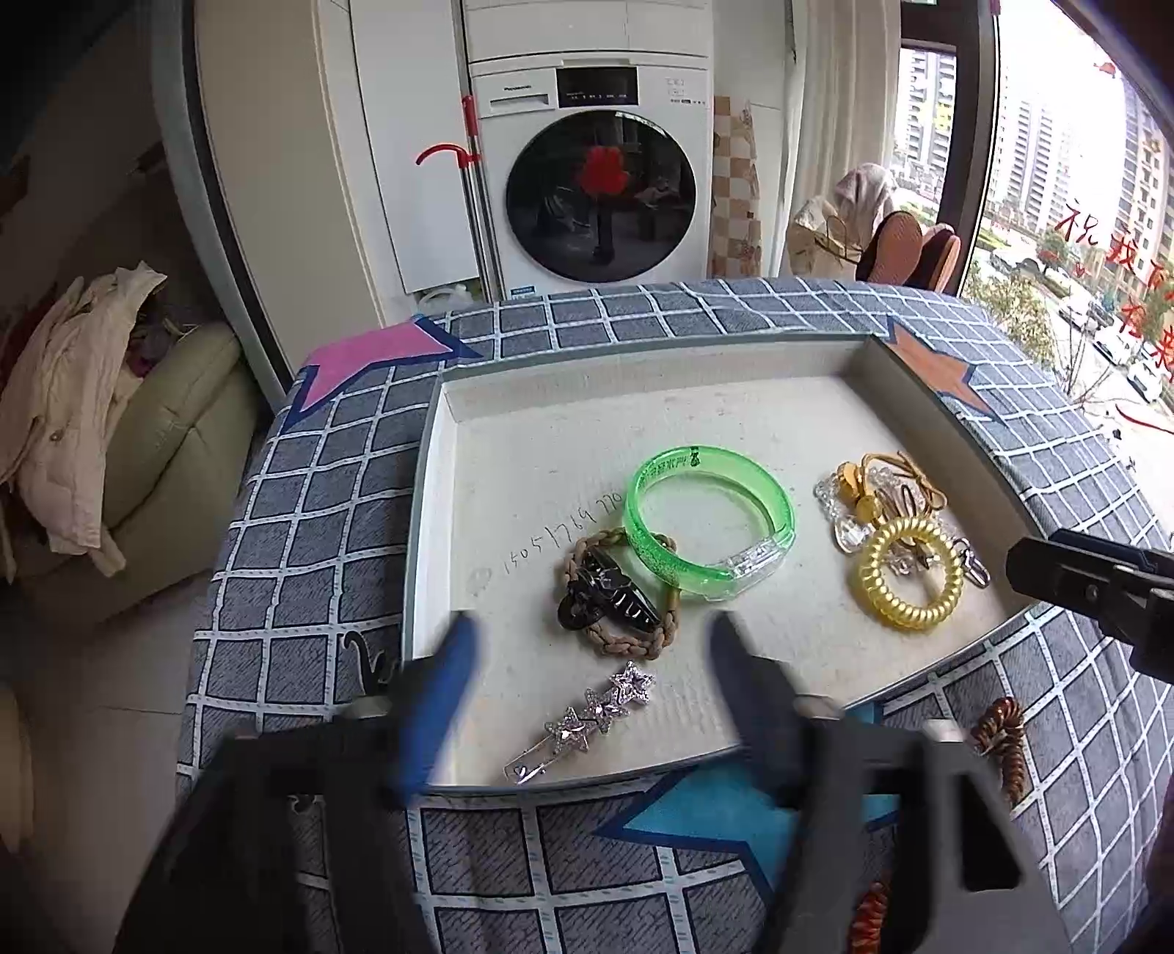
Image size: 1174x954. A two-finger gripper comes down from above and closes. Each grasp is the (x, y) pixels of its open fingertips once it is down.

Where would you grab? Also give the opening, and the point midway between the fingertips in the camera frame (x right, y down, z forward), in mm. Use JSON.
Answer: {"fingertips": [[579, 751], [591, 822]], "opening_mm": 26, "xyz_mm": [-2, 93, 128]}

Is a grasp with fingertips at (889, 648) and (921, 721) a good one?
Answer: Yes

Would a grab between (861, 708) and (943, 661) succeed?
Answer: No

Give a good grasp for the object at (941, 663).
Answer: [[898, 655], [922, 708]]

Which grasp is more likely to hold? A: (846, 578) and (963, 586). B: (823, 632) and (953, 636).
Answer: A

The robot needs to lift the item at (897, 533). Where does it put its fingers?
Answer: [[835, 580], [966, 568]]

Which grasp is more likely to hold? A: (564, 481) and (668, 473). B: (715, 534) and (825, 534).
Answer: B

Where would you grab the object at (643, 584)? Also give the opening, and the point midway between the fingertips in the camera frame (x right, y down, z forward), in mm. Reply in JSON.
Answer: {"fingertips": [[623, 482], [763, 608]], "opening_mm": 89, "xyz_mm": [42, 17, 193]}

